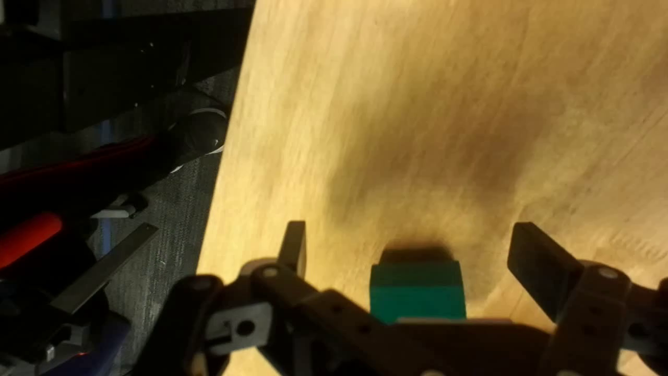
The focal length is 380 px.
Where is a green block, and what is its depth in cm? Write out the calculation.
Pixel: (416, 290)
Opposite edges: (370, 294), (463, 288)
Size in pixels = sqrt((463 - 370)^2 + (294 - 288)^2) = 93 px
Physical size: about 3.7 cm
Distance = focal length * physical size / size in pixels = 380 * 3.7 / 93 = 15.1 cm
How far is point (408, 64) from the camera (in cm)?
14.1
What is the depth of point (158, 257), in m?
1.26
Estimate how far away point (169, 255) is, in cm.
124.7
